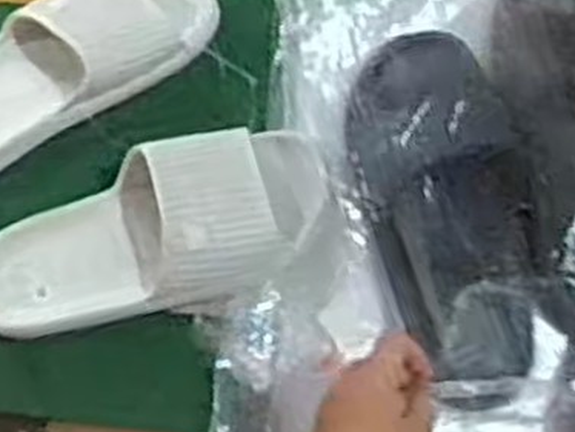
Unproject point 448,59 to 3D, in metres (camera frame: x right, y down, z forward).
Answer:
(0.108, -0.105, 0.769)

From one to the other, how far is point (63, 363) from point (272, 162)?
0.203 meters

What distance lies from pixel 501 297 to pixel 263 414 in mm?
172

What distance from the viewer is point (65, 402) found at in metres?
0.780

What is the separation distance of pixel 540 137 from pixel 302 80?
0.564 ft

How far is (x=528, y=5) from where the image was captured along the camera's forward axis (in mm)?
815

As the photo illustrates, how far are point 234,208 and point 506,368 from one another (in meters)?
0.205

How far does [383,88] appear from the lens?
0.773 meters

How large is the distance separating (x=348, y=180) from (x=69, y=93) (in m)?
0.213

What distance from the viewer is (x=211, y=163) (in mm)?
775

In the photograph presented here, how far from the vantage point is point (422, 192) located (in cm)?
75.6

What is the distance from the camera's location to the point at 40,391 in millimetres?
781

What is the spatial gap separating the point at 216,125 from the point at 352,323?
0.580 feet

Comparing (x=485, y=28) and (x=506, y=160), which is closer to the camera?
(x=506, y=160)

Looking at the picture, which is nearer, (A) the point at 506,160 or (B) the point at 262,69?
(A) the point at 506,160

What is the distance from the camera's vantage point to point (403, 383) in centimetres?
68.4

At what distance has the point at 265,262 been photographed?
2.561ft

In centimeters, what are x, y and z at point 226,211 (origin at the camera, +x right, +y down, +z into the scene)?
(-4.1, -0.3, 76.8)

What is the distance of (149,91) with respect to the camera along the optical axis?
0.821 m

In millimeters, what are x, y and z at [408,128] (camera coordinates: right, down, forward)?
(80, -58, 763)
